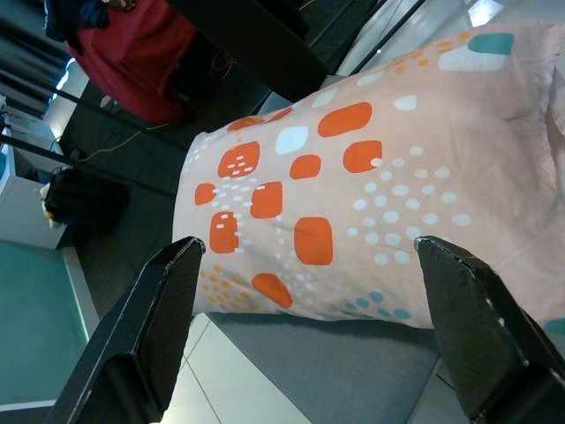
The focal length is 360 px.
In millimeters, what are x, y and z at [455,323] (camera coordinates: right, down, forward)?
(42, 28, 90)

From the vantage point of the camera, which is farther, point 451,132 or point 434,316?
point 451,132

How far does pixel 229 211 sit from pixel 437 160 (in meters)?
0.317

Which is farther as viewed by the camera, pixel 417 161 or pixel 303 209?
pixel 303 209

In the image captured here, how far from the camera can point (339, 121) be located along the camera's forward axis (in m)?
0.514

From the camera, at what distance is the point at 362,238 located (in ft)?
1.423

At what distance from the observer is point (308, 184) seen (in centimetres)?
49.7

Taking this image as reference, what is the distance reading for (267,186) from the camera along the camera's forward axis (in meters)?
0.546

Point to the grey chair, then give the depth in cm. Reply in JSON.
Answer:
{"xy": [353, 372], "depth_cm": 55.9}

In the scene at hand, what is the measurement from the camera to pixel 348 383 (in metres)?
0.561

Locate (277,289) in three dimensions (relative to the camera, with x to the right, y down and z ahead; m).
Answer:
(-0.013, 0.117, 0.539)

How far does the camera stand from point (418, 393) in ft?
1.711

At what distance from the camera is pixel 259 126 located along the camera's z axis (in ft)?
2.112

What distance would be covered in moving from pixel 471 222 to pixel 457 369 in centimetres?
31.8

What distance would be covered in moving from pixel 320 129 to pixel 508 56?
9.94 inches

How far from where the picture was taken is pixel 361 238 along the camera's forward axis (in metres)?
0.434

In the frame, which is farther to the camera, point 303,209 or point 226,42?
point 226,42

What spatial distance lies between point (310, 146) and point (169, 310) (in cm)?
46.2
